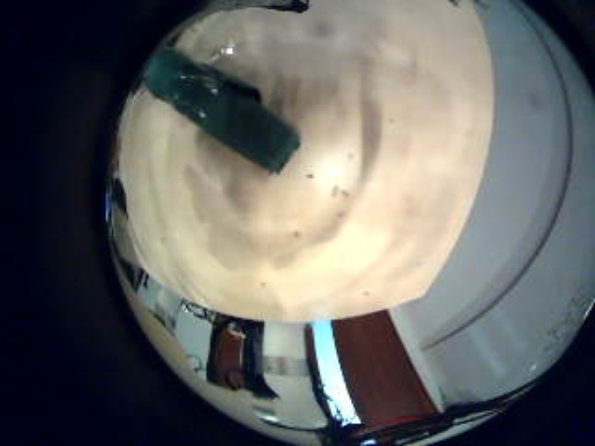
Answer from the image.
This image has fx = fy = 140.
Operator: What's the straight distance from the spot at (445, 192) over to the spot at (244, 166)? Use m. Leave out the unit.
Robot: 0.21
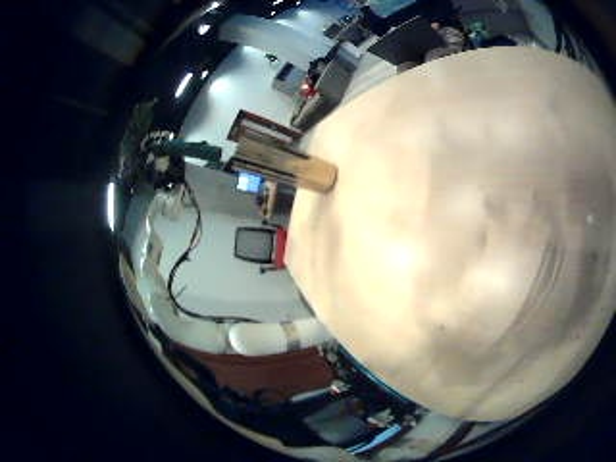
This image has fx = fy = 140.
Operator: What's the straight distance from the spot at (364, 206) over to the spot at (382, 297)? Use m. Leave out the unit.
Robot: 0.19
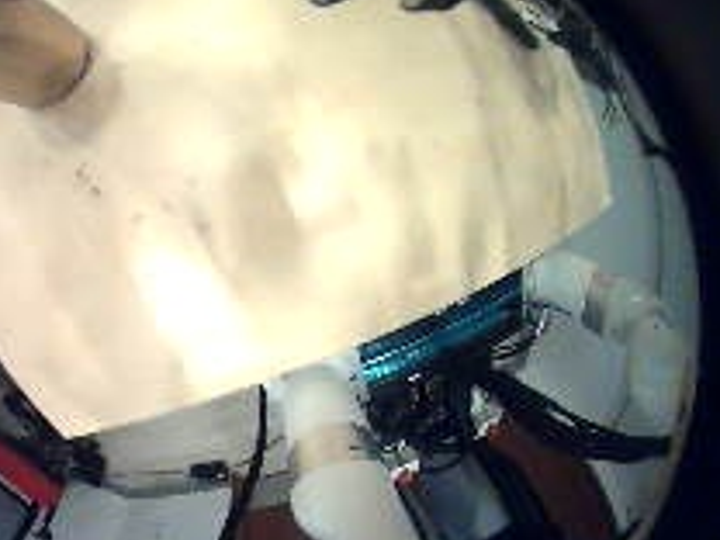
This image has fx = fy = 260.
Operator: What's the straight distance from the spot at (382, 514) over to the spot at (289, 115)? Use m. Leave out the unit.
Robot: 0.33
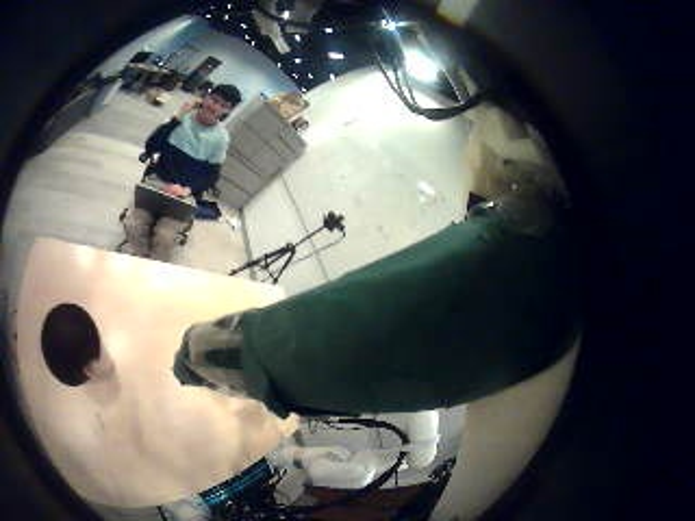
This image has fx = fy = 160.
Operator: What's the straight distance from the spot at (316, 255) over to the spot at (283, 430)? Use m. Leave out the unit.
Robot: 1.31
